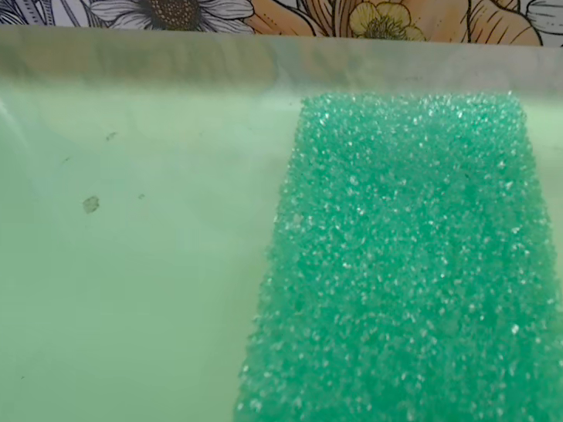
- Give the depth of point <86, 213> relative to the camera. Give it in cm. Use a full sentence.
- From the lens, point <86, 213> is about 17.9 centimeters away.
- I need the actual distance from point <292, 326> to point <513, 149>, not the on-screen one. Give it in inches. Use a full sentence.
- The segment joining point <292, 326> and point <513, 149> has a length of 3.0 inches.
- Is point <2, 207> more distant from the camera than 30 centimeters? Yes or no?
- no
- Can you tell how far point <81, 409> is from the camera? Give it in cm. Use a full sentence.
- Point <81, 409> has a depth from the camera of 13.2 centimeters.
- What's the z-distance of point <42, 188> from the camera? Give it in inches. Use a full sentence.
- Point <42, 188> sits 7.5 inches from the camera.
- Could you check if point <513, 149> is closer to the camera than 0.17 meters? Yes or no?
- yes
